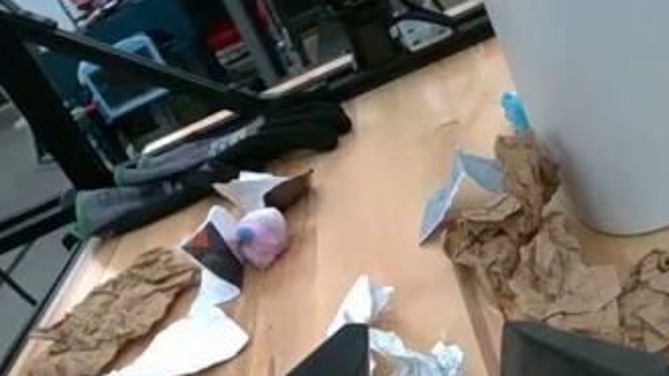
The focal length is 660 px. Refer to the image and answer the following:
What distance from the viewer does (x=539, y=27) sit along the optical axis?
29.1 cm

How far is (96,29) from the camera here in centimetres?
266.4

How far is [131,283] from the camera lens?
1.763 feet

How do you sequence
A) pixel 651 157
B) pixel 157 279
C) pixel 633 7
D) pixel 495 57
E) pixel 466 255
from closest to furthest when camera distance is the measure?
pixel 633 7 < pixel 651 157 < pixel 466 255 < pixel 157 279 < pixel 495 57

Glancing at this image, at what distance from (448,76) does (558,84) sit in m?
0.370

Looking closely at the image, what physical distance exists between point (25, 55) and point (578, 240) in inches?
23.80

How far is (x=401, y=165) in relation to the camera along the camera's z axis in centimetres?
53.8

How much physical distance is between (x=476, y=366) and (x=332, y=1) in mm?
482

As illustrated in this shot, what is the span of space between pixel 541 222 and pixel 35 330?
1.344ft

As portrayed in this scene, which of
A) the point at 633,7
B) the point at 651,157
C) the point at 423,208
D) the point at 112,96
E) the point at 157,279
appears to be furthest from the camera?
the point at 112,96

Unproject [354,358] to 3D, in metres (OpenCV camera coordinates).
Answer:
(0.003, 0.023, 0.089)

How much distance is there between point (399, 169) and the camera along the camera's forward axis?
1.758 ft

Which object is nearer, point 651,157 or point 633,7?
point 633,7

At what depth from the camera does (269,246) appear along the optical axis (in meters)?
0.487

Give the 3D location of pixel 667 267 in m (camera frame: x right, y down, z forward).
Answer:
(0.153, 0.036, 0.291)

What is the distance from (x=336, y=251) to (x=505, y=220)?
144mm

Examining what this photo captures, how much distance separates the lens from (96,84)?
105.84 inches

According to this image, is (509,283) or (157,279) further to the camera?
(157,279)

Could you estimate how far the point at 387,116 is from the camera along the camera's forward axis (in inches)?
25.39

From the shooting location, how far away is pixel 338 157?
614 millimetres

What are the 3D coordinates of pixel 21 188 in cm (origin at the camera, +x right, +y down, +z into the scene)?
(-171.2, 0.8, 374.0)

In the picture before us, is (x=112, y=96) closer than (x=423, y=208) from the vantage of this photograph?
No

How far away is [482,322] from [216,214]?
25.0 centimetres
